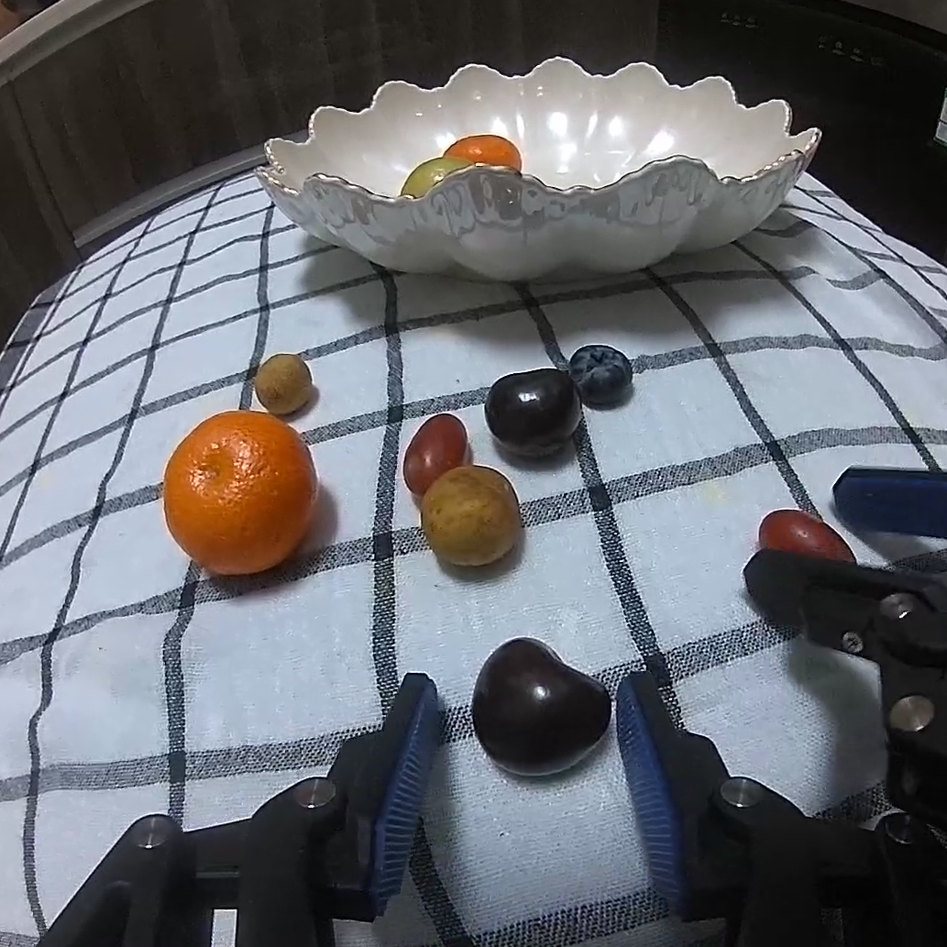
Operator: If this photo were flipped upside down, would the tomato at (803, 533) appear above the blueberry?
Robot: Yes
Operator: Sweeping your gaze from the left side of the picture, which of the tomato at (803, 533) or the dark cherry at (540, 717) would you notice later?
Robot: The tomato
Operator: Which way, left or right in the image, would the tomato at (803, 533) be shoved if the dark cherry at (540, 717) were pushed straight into it?
Robot: Right
